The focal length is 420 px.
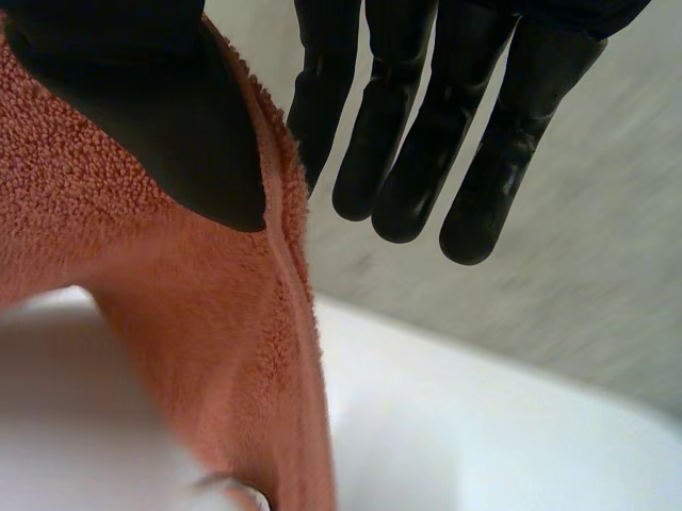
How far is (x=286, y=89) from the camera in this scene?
2.023 feet
